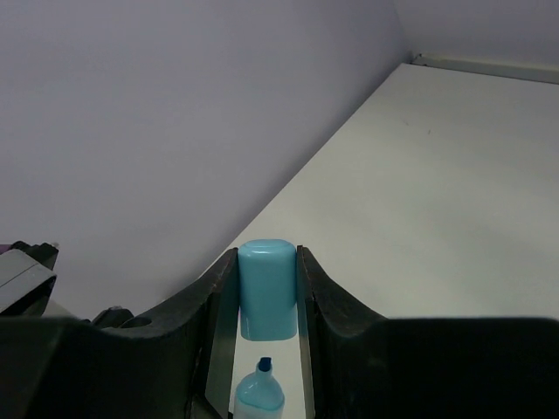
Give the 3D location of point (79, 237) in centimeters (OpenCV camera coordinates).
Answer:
(-33.5, 4.3, 56.8)

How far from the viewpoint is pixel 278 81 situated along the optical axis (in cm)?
61.0

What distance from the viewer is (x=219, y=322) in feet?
0.300

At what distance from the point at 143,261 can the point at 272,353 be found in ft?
1.001

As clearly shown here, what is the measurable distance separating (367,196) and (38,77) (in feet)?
1.629

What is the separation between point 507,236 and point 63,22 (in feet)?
2.014

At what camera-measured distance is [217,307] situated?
0.089 m

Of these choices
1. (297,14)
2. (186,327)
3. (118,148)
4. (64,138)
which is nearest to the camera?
(186,327)

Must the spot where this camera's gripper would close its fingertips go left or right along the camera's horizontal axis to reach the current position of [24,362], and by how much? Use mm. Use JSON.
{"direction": "left", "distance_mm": 19}

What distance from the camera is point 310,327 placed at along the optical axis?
7.6 cm

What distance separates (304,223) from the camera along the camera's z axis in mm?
606

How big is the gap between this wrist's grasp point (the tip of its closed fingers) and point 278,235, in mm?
479

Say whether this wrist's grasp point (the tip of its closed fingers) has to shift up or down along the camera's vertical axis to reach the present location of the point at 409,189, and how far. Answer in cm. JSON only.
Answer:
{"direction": "up", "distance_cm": 5.3}

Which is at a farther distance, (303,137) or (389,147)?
(303,137)

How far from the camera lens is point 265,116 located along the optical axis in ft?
2.063

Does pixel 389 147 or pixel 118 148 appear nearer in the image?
pixel 118 148

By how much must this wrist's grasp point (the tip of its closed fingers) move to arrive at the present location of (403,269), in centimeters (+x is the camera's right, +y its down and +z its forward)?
(16.8, 5.7, 30.7)

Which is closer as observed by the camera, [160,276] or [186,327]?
[186,327]

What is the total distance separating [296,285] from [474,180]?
42.8 centimetres

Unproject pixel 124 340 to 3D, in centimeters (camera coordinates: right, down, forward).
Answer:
(-1.9, 1.6, 4.3)

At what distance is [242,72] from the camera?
0.574 meters

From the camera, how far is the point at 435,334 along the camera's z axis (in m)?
0.033

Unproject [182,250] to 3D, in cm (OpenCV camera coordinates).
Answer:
(-19.3, 7.6, 67.2)

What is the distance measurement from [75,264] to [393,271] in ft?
1.696

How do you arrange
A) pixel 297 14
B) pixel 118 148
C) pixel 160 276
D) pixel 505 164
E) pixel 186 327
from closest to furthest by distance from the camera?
pixel 186 327 → pixel 505 164 → pixel 118 148 → pixel 297 14 → pixel 160 276

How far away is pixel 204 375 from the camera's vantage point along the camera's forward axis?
0.076 m

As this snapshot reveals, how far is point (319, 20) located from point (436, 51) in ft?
0.793
